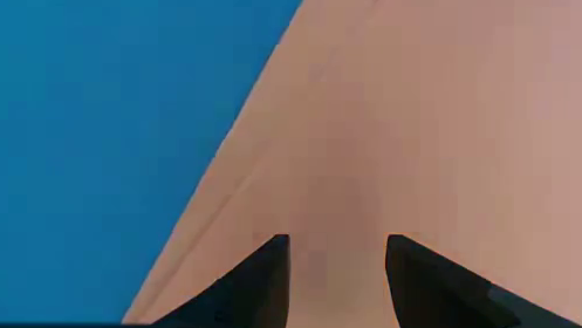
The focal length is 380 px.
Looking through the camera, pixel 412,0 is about 116 mm away.
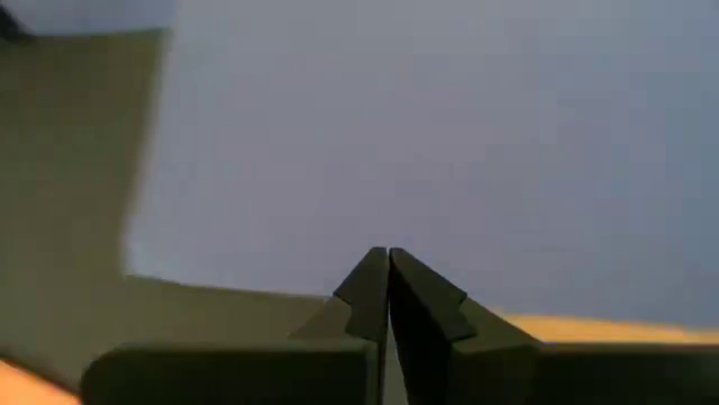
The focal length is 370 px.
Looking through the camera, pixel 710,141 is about 149 mm away.
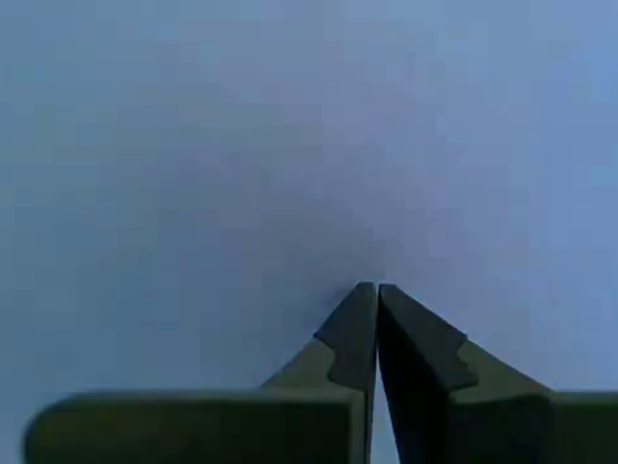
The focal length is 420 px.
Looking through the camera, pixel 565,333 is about 122 mm away.
